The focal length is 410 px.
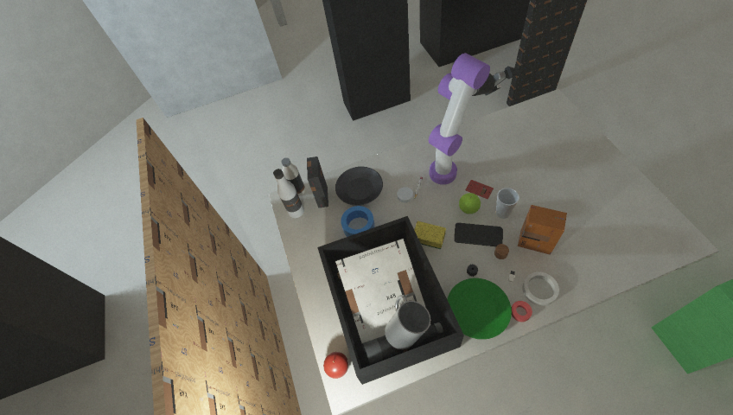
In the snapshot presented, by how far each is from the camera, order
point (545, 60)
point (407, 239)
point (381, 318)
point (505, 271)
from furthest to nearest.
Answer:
1. point (545, 60)
2. point (407, 239)
3. point (505, 271)
4. point (381, 318)

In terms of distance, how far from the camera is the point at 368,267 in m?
1.19

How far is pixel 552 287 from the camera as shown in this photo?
1.23 meters

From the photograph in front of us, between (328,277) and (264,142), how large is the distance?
61.75 inches

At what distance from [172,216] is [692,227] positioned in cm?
155.9

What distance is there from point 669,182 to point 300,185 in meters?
1.88

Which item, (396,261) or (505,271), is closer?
(396,261)

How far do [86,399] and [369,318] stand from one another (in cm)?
150.4

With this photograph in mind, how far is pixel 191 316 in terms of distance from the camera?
0.96 m

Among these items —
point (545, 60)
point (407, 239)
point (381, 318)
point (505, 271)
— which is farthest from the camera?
point (545, 60)

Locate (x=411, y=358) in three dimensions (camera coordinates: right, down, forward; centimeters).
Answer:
(12.1, 40.2, 108.9)

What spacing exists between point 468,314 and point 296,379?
36.15 inches

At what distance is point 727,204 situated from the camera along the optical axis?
1.98 meters

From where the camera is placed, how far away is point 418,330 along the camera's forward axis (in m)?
1.10

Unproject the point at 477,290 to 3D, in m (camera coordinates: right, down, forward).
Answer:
(0.341, 0.253, 1.252)

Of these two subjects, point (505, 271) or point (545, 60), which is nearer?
point (505, 271)

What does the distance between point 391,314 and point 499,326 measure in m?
0.31

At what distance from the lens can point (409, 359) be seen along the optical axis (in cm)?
108.7

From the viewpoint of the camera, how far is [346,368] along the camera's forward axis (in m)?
1.13

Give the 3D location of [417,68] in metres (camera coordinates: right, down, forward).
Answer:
(0.349, -0.940, 2.769)

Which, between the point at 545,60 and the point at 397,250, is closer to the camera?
the point at 397,250

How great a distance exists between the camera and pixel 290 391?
1639 mm

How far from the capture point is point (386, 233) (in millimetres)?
1314
